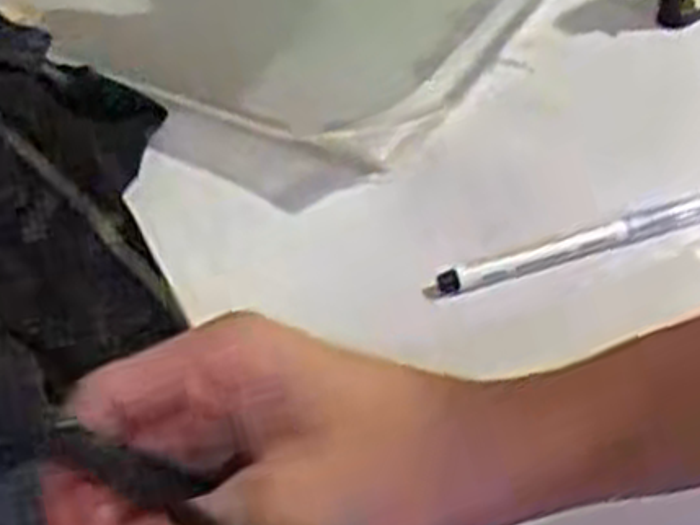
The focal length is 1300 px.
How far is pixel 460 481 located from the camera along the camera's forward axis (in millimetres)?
354

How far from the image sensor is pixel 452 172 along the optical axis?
0.653 meters

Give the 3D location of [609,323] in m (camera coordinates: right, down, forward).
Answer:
(0.119, 0.028, 0.596)

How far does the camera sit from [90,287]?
57.3 cm

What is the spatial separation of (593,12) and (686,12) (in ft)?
0.168

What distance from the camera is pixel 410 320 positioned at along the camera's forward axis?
1.900ft

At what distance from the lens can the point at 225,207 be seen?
61.6 centimetres

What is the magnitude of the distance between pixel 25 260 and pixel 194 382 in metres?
0.242

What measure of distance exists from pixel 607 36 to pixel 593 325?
21.2 centimetres

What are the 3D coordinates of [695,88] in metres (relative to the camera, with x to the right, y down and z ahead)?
(0.186, -0.093, 0.710)

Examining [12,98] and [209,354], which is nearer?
[209,354]

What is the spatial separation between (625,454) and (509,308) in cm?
21.4

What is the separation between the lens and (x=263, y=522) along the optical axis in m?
0.336

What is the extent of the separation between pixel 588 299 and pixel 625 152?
0.118m

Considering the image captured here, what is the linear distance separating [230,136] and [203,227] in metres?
0.057

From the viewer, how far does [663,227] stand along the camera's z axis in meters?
0.611

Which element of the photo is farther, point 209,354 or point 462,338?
point 462,338

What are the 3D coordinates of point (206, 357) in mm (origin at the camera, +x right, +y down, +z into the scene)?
(-40, 26, 356)

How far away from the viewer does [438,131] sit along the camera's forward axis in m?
0.660

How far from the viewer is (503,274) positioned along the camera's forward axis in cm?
58.6
